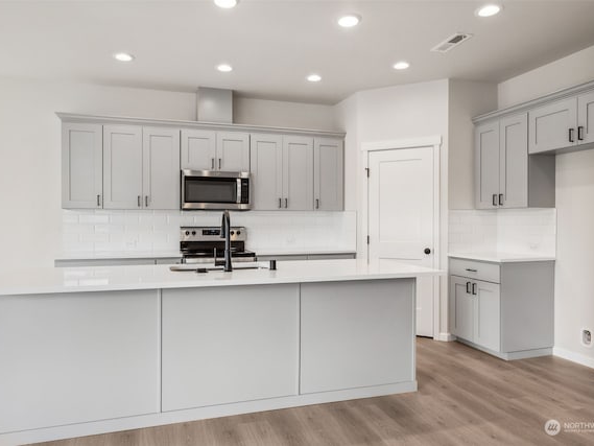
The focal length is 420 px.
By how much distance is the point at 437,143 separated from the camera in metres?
4.40

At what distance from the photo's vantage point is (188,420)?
249 cm

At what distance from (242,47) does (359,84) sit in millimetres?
1507

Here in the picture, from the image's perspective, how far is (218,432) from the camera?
2.40m

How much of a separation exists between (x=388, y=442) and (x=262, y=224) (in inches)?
125

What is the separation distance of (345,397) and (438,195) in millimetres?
2437

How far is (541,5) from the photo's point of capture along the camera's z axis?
2.92 meters

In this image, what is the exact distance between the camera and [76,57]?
12.4 ft

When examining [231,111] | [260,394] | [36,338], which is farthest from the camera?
[231,111]

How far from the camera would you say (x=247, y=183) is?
4.70m

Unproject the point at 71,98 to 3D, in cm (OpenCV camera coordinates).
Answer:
(-246, -135, 447)

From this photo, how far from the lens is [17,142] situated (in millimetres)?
4316

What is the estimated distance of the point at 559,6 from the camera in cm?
293

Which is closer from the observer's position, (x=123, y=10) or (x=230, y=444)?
(x=230, y=444)

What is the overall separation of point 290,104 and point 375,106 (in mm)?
1142

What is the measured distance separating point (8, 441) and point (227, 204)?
2.90 meters

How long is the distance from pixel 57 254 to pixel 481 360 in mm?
4327

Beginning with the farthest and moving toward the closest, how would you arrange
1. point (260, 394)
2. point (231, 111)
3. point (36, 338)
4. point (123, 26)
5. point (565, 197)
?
point (231, 111), point (565, 197), point (123, 26), point (260, 394), point (36, 338)

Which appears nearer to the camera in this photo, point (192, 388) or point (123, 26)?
point (192, 388)

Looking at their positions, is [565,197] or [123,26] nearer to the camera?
[123,26]

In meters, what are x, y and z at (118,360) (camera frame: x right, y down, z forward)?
(-1.03, 0.79, 2.37)

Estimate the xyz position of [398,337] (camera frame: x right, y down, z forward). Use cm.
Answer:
(72, 81, 296)

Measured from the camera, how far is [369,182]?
187 inches
